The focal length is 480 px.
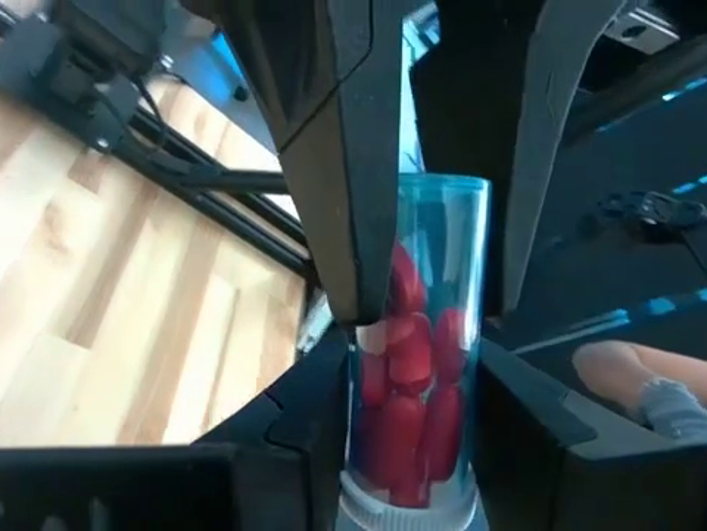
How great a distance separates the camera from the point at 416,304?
0.258ft

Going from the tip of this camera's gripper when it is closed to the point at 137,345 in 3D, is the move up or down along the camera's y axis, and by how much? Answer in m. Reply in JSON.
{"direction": "down", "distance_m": 0.057}

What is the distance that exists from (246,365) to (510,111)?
49.6 centimetres

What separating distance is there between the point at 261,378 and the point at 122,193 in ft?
0.837

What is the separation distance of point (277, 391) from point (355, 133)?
0.042 meters

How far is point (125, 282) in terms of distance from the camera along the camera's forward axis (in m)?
0.474

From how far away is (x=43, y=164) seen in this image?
0.459 metres

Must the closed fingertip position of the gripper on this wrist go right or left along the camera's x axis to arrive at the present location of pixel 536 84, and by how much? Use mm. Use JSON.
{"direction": "right", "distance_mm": 26}

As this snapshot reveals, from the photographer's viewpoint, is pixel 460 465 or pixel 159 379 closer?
pixel 460 465

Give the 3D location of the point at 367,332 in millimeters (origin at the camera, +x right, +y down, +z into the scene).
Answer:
(2, 11, 82)

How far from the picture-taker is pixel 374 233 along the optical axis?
75 millimetres

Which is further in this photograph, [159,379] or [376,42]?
[159,379]

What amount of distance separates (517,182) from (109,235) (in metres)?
0.477

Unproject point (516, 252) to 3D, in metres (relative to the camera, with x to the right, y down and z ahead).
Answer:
(0.032, -0.002, 0.094)

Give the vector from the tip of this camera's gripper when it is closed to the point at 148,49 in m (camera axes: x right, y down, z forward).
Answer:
(-0.201, -0.220, 0.332)

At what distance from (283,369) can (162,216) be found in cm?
23.1

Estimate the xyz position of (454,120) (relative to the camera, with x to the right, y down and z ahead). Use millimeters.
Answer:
(24, -35, 114)

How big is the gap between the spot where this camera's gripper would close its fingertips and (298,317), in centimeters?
54.6

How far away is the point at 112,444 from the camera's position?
0.403 metres

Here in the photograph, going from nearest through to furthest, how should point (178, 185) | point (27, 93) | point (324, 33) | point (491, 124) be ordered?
1. point (324, 33)
2. point (491, 124)
3. point (27, 93)
4. point (178, 185)

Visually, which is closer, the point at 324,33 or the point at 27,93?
the point at 324,33

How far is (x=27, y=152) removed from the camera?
451 mm

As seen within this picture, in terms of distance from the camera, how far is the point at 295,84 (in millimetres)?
79

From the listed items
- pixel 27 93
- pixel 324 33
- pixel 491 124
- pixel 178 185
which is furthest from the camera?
pixel 178 185

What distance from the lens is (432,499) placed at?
0.081 m

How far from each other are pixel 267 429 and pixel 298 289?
0.610 meters

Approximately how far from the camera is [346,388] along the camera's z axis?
0.088m
